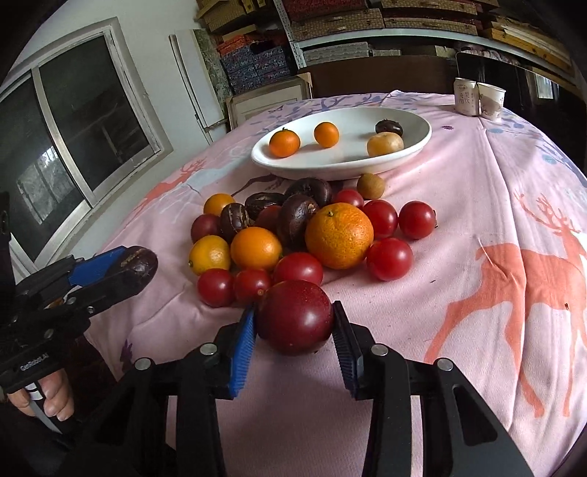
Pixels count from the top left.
**Question:** In a horizontally mirrored copy of this shot, the paper cup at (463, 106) sits on which side of the yellow fruit at (211, 252), left or right?
**Answer:** Left.

**Question:** From this camera angle, which side of the yellow fruit at (211, 252) should you avoid searching to find the paper cup: left or right?
**Answer:** Left.

**Question:** If a sensor reports each object's distance from the lens in meters, which reading would be higher, the paper cup or the dark fruit at (294, 317)?
**Answer:** The paper cup.

